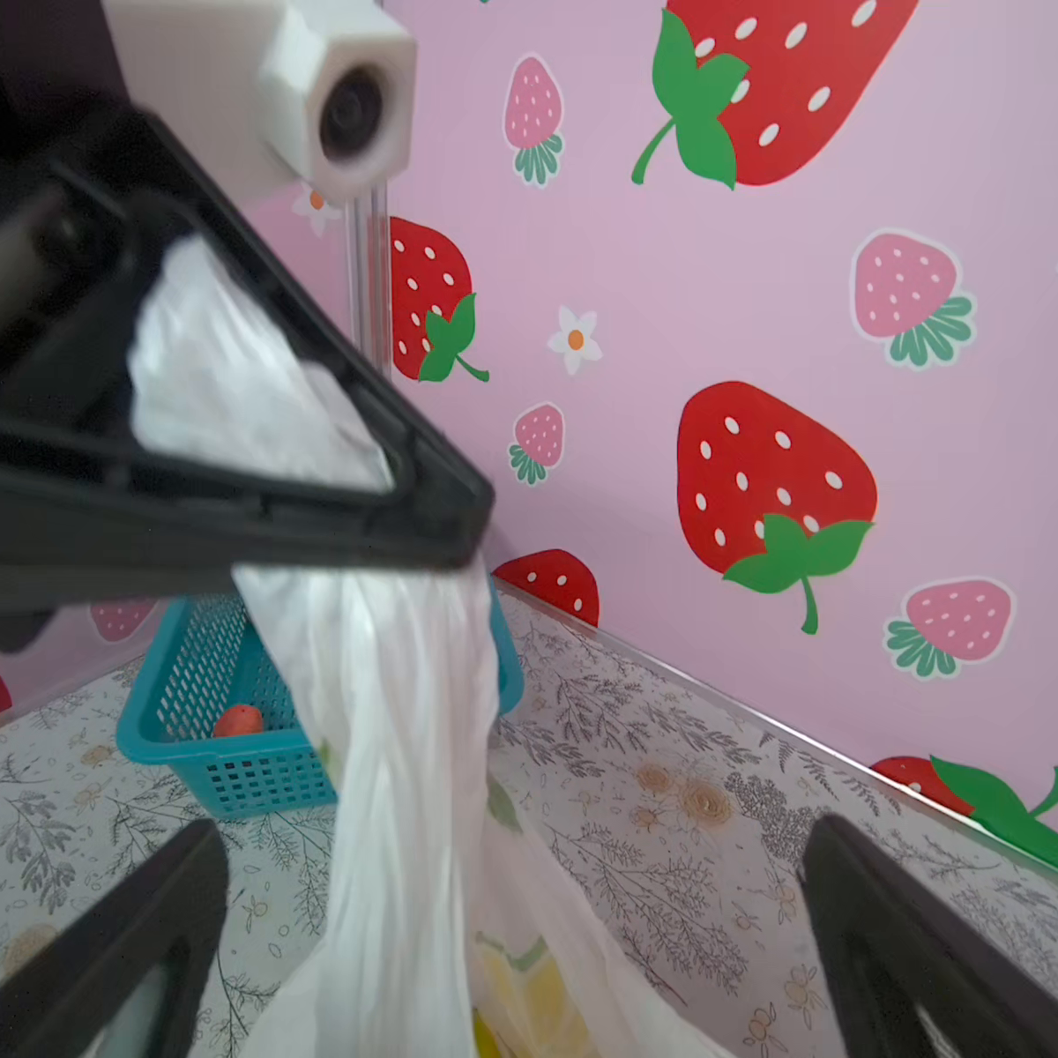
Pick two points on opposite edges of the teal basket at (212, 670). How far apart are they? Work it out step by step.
Physical span ≈ 14.8 cm
Edges: (160, 625), (249, 816)
Apparent span = √((249 - 160)² + (816 - 625)²) = 211 px
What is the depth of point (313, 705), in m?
0.092
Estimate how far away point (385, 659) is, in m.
0.087
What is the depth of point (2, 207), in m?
0.076
